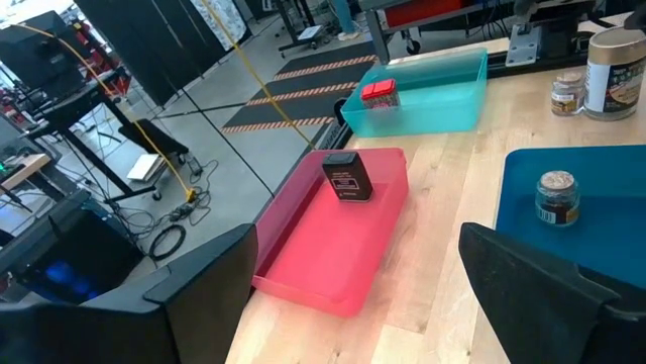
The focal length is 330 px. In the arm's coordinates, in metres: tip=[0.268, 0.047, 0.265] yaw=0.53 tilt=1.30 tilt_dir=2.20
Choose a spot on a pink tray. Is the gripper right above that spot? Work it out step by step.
Pink tray: at (324, 236)
Where the gripper would land: below the image
Error right in the image ≈ -0.114 m
Error up in the image ≈ 0.290 m
Image right, in the arm's axes = (cos(yaw), sin(yaw)) = (cos(0.53), sin(0.53)) = (0.863, 0.506)
Image up, in the arm's axes = (-sin(yaw), cos(yaw)) = (-0.506, 0.863)
Move = error right × image right + error up × image up = -0.114 × (0.863, 0.506) + 0.290 × (-0.506, 0.863) = (-0.245, 0.193) m
Goal = tip + move = (0.268, 0.047) + (-0.245, 0.193) = (0.023, 0.240) m
Length of the move = √((-0.245)² + 0.193²) = 0.312 m
Lined up (within 0.02 m)? 0.312 ≥ 0.02, so no
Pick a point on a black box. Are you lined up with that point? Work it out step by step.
Black box: at (344, 168)
Where the gripper would land: below the image
Error right in the image ≈ -0.053 m
Error up in the image ≈ 0.341 m
Image right, in the arm's axes = (cos(yaw), sin(yaw)) = (cos(0.53), sin(0.53)) = (0.863, 0.506)
Image up, in the arm's axes = (-sin(yaw), cos(yaw)) = (-0.506, 0.863)
Move = error right × image right + error up × image up = -0.053 × (0.863, 0.506) + 0.341 × (-0.506, 0.863) = (-0.218, 0.267) m
Goal = tip + move = (0.268, 0.047) + (-0.218, 0.267) = (0.050, 0.314) m
Length of the move = √((-0.218)² + 0.267²) = 0.345 m
Lined up (within 0.02 m)? 0.345 ≥ 0.02, so no
